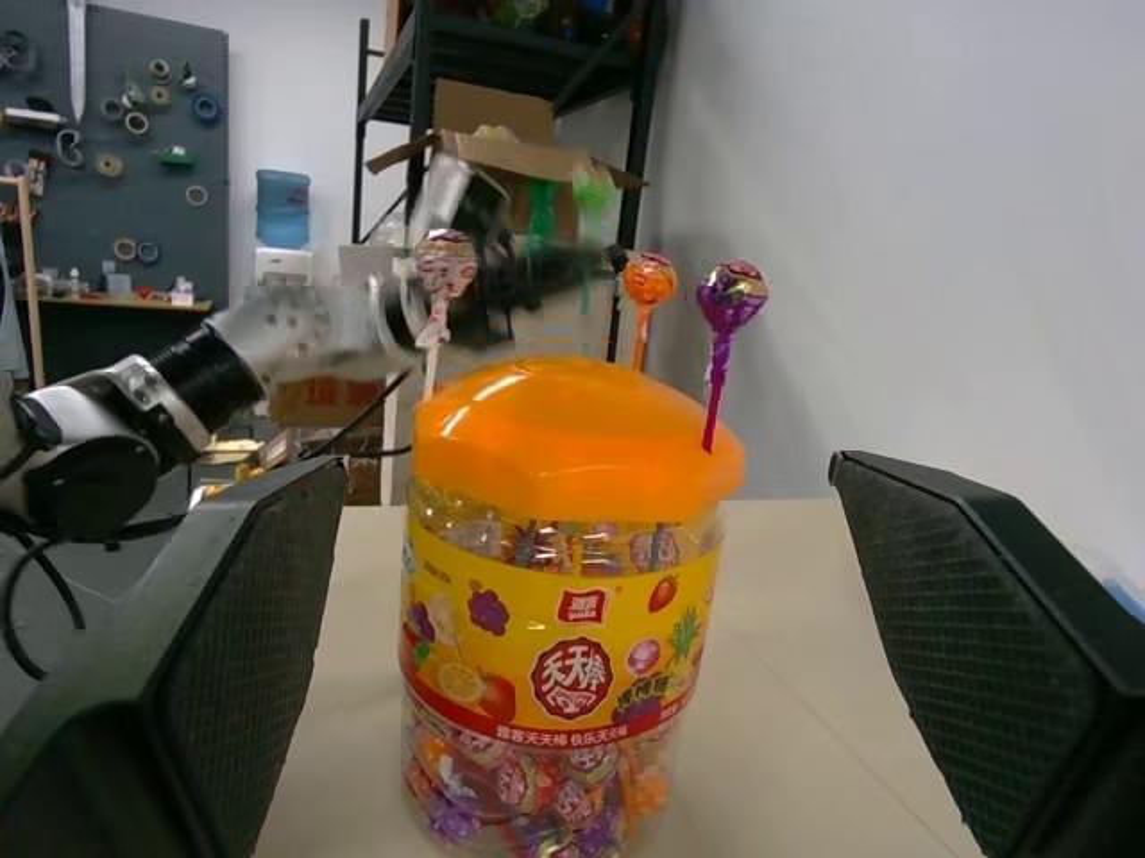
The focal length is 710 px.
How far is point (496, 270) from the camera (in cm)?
40.0
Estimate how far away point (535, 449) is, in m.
0.265
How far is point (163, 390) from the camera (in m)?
0.369
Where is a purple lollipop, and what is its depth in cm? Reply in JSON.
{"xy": [734, 294], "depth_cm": 26.7}
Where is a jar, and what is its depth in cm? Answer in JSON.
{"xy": [562, 558], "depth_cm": 26.7}
